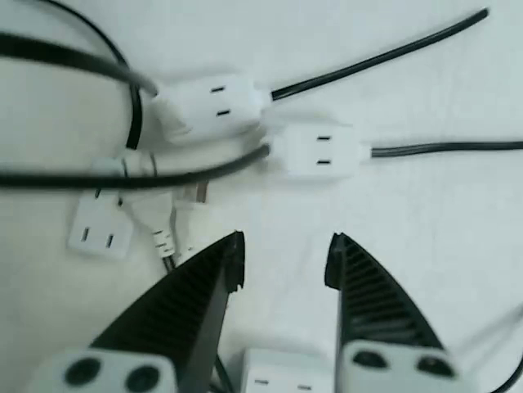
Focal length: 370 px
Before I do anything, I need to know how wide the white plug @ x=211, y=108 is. 31 mm
